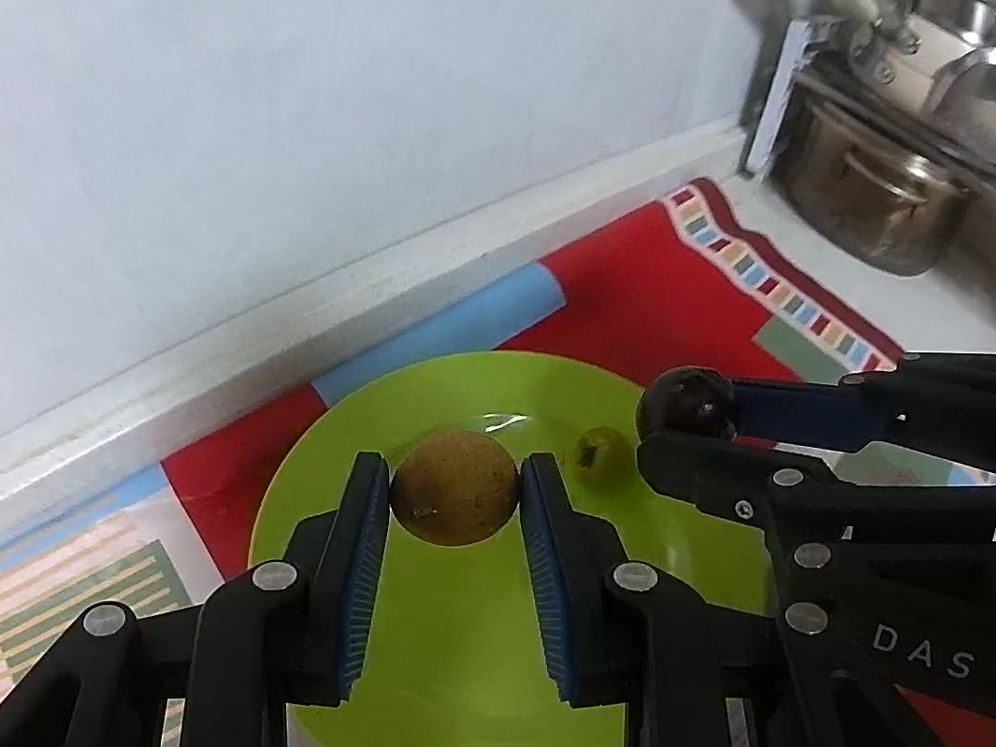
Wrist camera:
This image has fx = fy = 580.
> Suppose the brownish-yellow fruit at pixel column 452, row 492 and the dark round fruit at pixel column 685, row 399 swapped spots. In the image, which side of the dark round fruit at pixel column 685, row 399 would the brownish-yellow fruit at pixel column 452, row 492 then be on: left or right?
right
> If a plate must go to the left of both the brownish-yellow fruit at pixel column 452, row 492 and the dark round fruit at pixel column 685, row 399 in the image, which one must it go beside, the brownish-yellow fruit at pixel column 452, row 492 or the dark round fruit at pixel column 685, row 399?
the brownish-yellow fruit
